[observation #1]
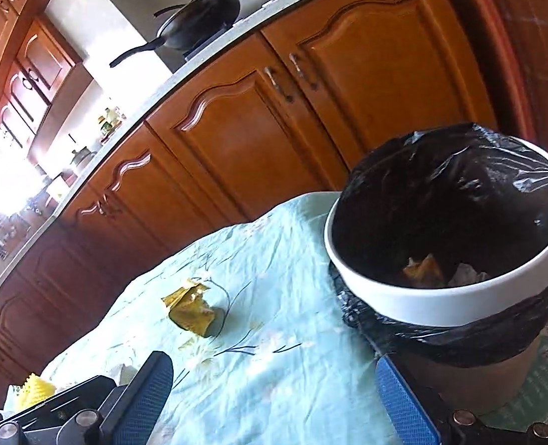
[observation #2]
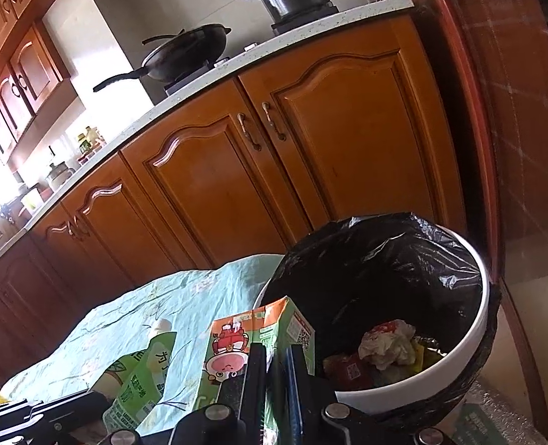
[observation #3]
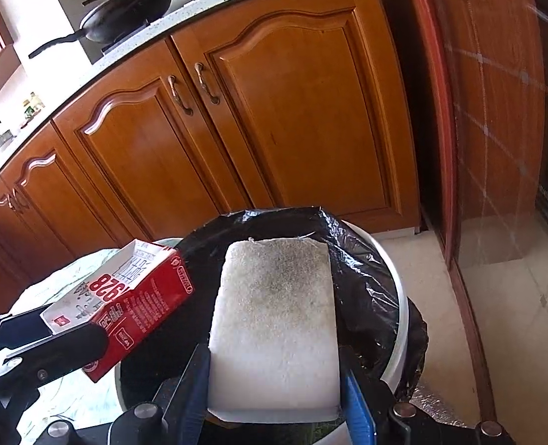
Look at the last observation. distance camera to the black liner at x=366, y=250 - 19.2 cm.
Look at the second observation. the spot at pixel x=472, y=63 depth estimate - 45.3 cm.
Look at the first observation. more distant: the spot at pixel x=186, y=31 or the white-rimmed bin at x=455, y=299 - The spot at pixel x=186, y=31.
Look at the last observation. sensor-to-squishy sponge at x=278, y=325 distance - 11.0 cm.
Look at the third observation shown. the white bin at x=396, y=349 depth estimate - 13.0 cm.
